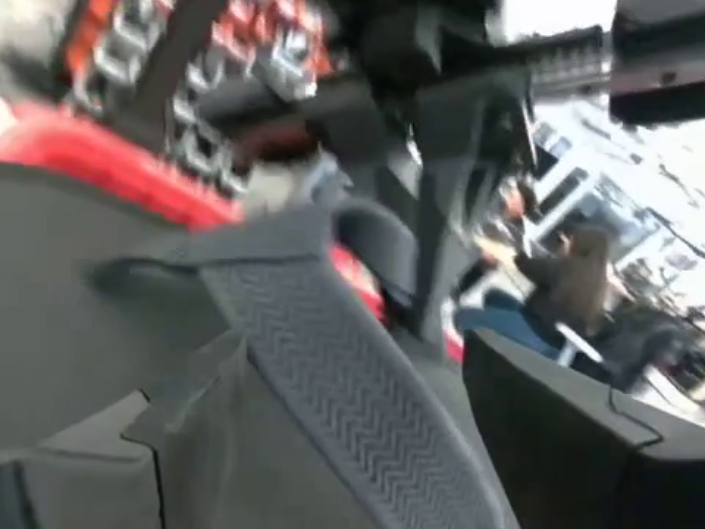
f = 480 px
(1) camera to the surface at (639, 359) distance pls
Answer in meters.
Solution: Depth: 1.71 m.
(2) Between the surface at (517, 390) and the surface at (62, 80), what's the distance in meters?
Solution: The distance is about 2.75 m.
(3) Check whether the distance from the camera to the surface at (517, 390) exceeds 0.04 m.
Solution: yes
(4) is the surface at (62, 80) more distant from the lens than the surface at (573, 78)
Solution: yes
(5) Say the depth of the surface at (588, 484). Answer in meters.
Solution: The surface at (588, 484) sits about 0.07 m away.
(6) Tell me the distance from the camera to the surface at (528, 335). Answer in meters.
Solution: I'd say 2.09 m.
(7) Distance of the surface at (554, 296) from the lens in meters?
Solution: Approximately 2.16 m.
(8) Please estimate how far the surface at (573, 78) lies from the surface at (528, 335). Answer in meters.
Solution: Close to 2.07 m.
